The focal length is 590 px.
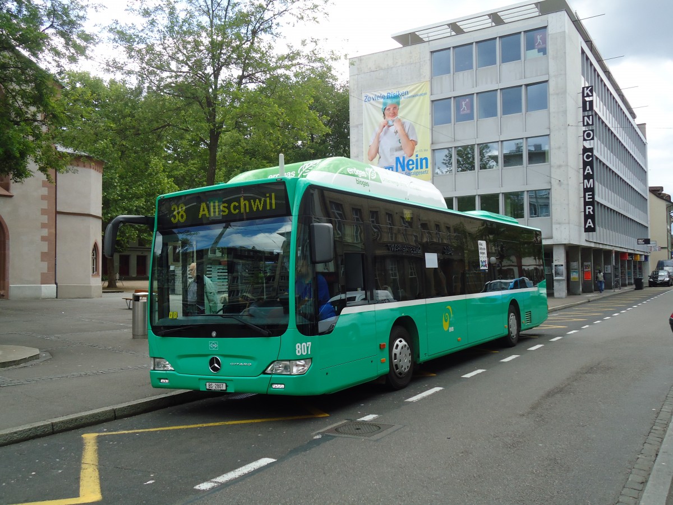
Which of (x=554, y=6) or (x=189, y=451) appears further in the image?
(x=554, y=6)

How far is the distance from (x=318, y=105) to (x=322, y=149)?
3568 millimetres

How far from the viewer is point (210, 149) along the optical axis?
636 inches

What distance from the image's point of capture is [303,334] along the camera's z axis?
6.66m

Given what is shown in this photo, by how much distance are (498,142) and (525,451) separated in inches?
1299

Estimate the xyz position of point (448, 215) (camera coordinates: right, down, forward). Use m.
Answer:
(2.04, -0.68, 10.64)

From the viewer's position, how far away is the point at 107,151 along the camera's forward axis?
1642cm

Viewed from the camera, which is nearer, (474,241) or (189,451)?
(189,451)

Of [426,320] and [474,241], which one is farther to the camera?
[474,241]

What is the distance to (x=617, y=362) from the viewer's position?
1088 centimetres

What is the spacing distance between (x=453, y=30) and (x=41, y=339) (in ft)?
110

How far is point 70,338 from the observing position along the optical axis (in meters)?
13.9

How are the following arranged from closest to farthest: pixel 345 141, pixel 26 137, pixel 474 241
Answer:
pixel 474 241 → pixel 26 137 → pixel 345 141

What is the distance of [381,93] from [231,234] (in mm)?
34591

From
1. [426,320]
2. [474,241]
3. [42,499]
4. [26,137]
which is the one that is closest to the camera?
[42,499]

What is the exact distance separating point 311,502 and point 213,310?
3.22 meters

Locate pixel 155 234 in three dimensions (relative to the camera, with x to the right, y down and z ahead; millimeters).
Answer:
(-2349, -237, 7617)

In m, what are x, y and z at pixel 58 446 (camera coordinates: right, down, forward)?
(-2.89, 2.02, 6.10)

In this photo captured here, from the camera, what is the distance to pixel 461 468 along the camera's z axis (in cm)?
506

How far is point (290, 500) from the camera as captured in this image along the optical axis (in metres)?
4.36

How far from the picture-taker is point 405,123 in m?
39.1

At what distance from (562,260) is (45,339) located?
29361 mm

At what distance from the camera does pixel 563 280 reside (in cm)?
3516
